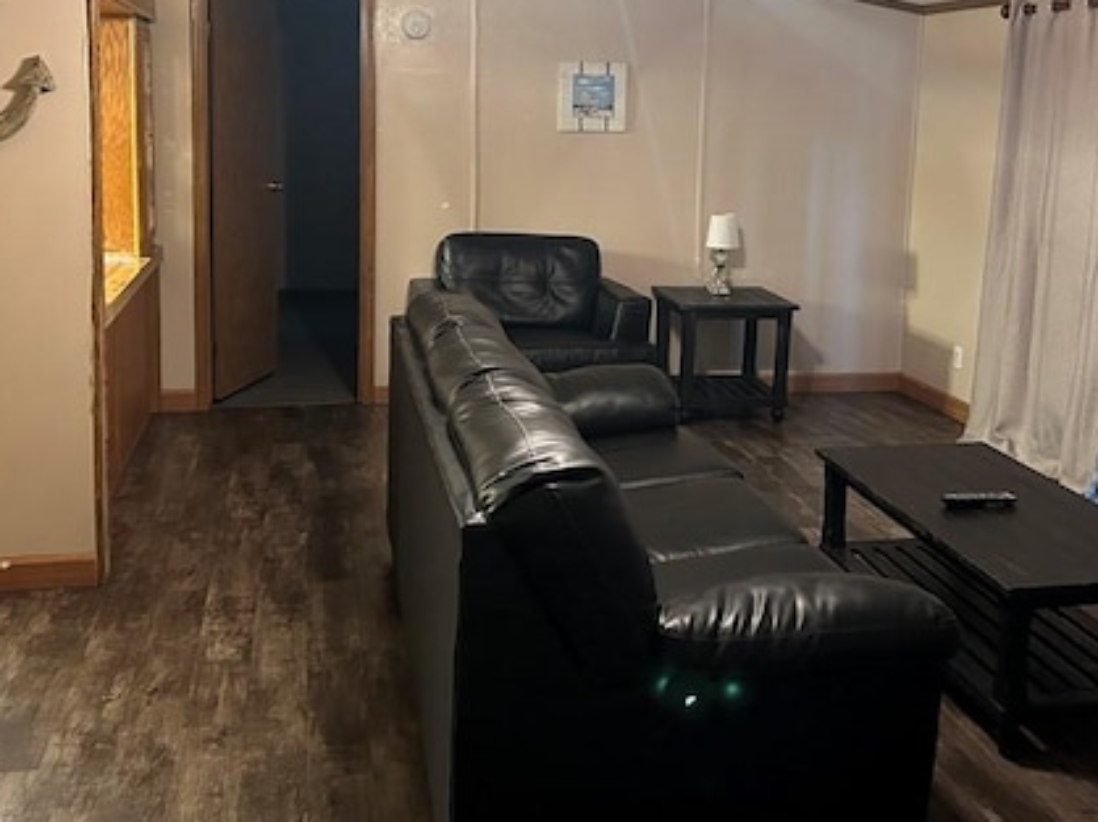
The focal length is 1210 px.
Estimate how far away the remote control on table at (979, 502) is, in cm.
332.2
